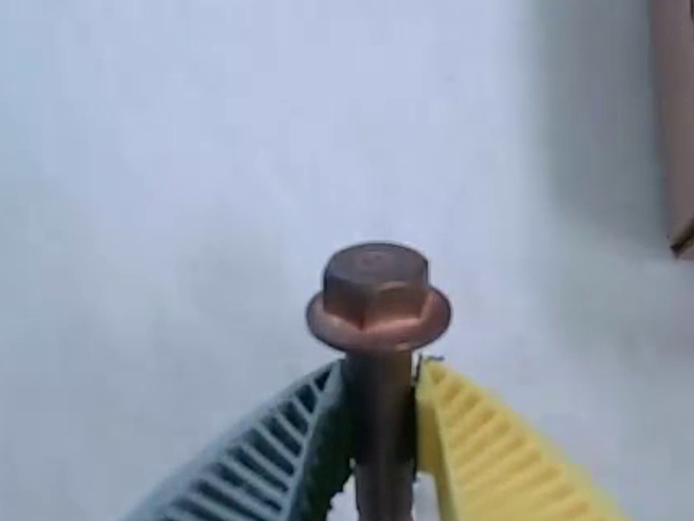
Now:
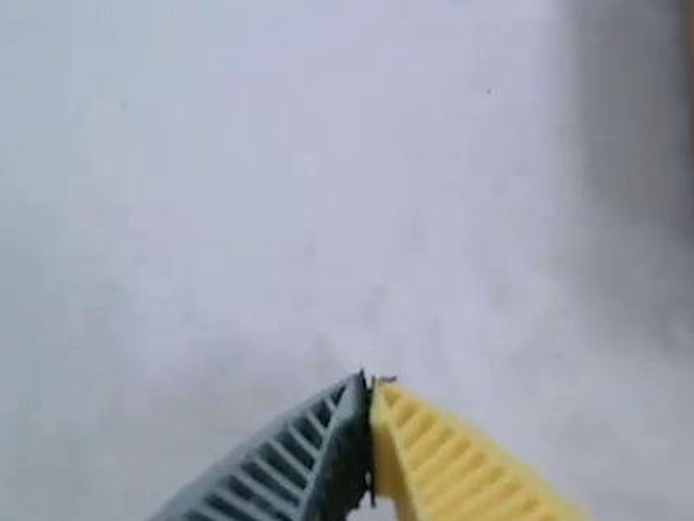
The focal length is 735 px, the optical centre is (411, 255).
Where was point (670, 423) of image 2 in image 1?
[633, 438]
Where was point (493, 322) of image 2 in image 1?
[463, 342]
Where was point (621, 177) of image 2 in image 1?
[587, 185]
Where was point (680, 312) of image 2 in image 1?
[643, 326]
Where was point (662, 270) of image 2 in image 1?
[626, 283]
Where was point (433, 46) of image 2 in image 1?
[394, 43]
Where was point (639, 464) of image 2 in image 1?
[603, 479]
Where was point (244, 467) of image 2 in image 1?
on the gripper
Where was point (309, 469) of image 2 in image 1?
on the gripper
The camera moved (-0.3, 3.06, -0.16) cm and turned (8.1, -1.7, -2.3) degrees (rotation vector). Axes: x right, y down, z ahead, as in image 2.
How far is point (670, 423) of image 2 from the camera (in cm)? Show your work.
In image 1: (633, 438)
Lens distortion: small
Corrected for the turn = (633, 438) rotated by (-8.1, 1.7, 2.3) degrees = (658, 566)
Disparity in y = 566 - 423 = 143 px
Pixels from centre = 566 - 255 = 311 px
Depth = (focal length * move down - pixels from centre * move ahead) / disparity = (735 * 3.06 - 311 * (-0.16)) / 143 = (2249.1 - (-49.76)) / 143 = 2298.86 / 143 = 16.1 cm
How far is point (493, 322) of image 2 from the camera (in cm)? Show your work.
In image 1: (463, 342)
Lens distortion: small
Corrected for the turn = (463, 342) rotated by (-8.1, 1.7, 2.3) degrees = (481, 453)
Disparity in y = 453 - 322 = 131 px
Pixels from centre = 453 - 255 = 198 px
Depth = (focal length * move down - pixels from centre * move ahead) / disparity = (735 * 3.06 - 198 * (-0.16)) / 131 = (2249.1 - (-31.68)) / 131 = 2280.78 / 131 = 17.4 cm
